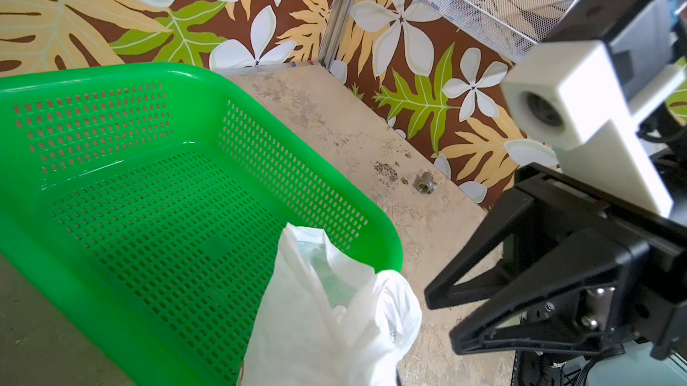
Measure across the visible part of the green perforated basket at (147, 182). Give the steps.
Actual size: about 28.1 cm
Edges: (61, 310), (258, 103)
Size in pixels = sqrt((258 - 61)^2 + (310 - 103)^2) = 286 px
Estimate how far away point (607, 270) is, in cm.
11.8
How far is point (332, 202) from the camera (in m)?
0.382
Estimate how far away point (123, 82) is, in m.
0.311
